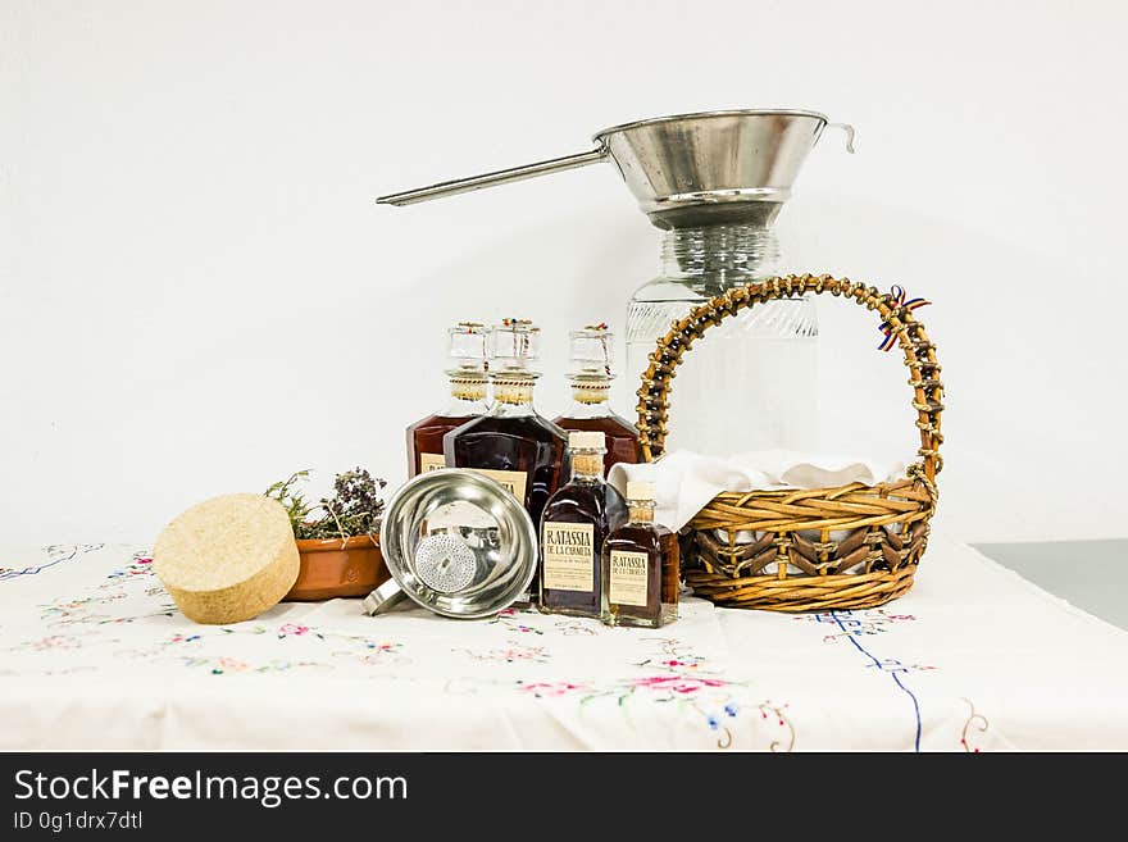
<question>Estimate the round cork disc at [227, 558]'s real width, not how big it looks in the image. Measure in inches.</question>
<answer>4.1 in</answer>
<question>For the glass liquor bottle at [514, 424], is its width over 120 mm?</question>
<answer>No</answer>
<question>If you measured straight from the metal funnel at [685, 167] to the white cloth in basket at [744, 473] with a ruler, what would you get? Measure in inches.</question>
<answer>10.9 in</answer>
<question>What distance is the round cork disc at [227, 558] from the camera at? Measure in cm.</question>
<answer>131.5 cm</answer>
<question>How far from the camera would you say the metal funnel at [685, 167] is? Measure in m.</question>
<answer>1.462 m</answer>
